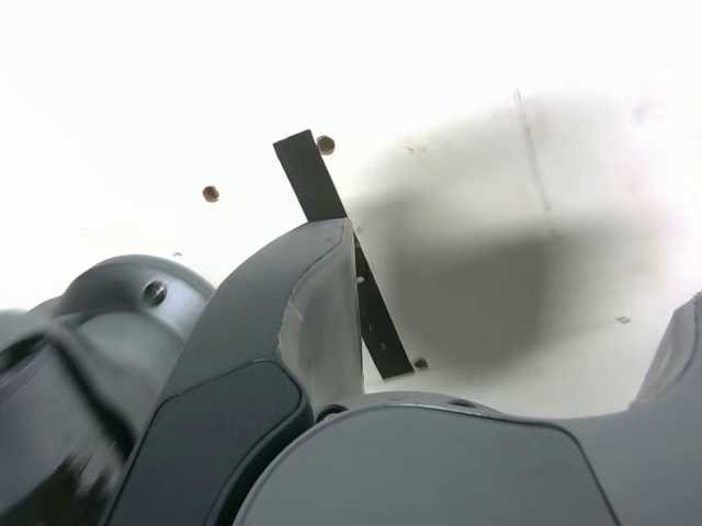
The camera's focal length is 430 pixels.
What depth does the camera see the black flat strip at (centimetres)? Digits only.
20.5
